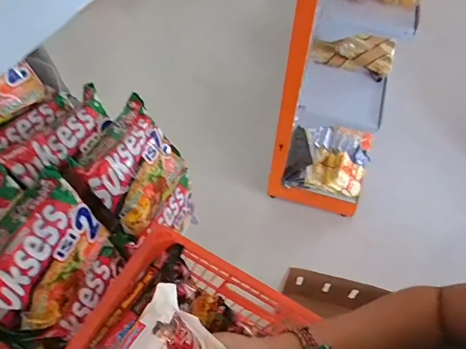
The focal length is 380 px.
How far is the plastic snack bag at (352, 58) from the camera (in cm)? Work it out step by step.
Edge pixels: (312, 43), (392, 66)
Real size ≈ 30.6 cm
Apparent size = √((392 - 312)² + (66 - 43)²) = 83 px
Depth = focal length × real size / apparent size = 380 × 30.6 / 83 = 140.1 cm
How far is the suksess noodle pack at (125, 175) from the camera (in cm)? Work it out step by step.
Edge pixels: (104, 131), (176, 219)
Real size ≈ 14.1 cm
Apparent size = √((176 - 104)² + (219 - 131)²) = 114 px
Depth = focal length × real size / apparent size = 380 × 14.1 / 114 = 47.0 cm
